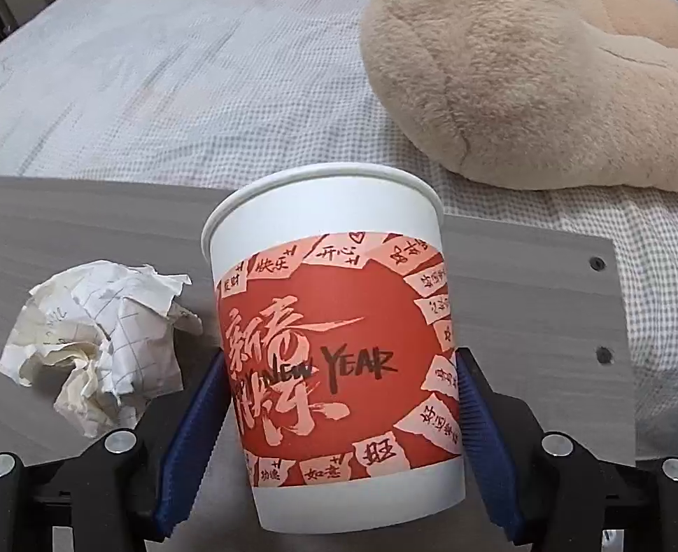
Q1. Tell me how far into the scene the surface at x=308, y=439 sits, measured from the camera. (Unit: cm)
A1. Estimated at 8.3 centimetres.

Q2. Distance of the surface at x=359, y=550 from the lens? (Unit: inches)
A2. 4.8 inches, roughly.

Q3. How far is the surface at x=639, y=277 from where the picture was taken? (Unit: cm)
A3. The surface at x=639, y=277 sits about 29.4 centimetres away.

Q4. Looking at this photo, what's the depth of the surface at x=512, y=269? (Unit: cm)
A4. I'd estimate 17.7 centimetres.

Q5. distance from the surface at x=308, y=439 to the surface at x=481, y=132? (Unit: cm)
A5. About 23.0 centimetres, straight-line.

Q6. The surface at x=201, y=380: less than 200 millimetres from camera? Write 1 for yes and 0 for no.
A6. 1

